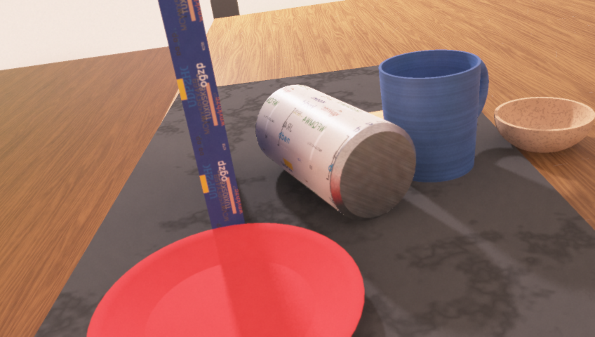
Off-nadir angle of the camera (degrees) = 64
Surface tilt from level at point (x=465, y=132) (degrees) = 87
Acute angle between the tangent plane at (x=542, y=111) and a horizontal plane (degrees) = 67
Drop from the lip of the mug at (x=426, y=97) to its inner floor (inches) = 3
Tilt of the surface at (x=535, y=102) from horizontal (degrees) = 84
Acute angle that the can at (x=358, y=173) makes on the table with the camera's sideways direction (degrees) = 62
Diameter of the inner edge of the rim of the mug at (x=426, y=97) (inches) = 3
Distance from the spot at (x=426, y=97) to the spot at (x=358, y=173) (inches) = 3
